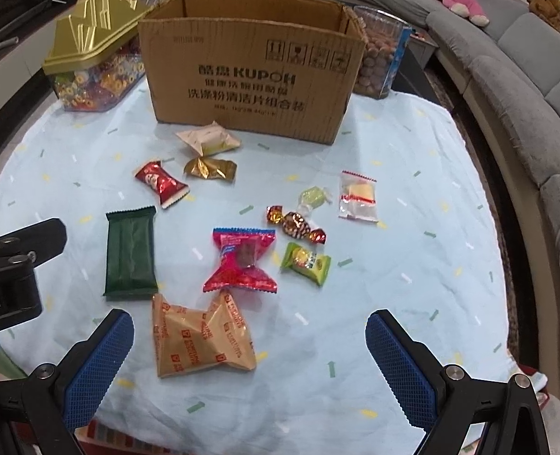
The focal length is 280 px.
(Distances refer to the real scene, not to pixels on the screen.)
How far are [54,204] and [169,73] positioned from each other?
8.03 inches

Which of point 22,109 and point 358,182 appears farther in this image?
point 22,109

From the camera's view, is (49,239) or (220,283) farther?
(220,283)

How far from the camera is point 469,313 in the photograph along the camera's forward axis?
0.254 meters

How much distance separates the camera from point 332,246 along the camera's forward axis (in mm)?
275

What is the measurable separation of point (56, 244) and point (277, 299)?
18.1 cm

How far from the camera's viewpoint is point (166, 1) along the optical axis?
0.249m

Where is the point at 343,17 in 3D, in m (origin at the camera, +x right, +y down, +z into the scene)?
(0.094, -0.280, 0.297)

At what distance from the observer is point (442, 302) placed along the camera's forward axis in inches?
10.14

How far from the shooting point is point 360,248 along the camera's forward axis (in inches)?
10.96

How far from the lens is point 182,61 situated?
0.250m

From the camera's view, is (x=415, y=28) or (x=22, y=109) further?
(x=415, y=28)

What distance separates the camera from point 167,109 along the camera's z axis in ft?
1.021

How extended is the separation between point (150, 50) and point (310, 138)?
21.6 centimetres

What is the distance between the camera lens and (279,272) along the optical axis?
0.838 feet

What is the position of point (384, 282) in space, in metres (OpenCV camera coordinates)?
(0.103, 0.054, 0.262)

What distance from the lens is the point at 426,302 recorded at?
0.840 ft

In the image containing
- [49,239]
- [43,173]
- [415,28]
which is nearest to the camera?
[49,239]

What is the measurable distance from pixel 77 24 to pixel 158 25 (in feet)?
0.553

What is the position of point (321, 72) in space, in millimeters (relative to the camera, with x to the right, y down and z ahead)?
(46, -155, 255)

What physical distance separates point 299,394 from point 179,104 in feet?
1.092

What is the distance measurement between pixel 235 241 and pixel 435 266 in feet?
0.708

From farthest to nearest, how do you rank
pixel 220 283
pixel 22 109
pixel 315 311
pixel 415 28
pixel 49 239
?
1. pixel 415 28
2. pixel 22 109
3. pixel 315 311
4. pixel 220 283
5. pixel 49 239
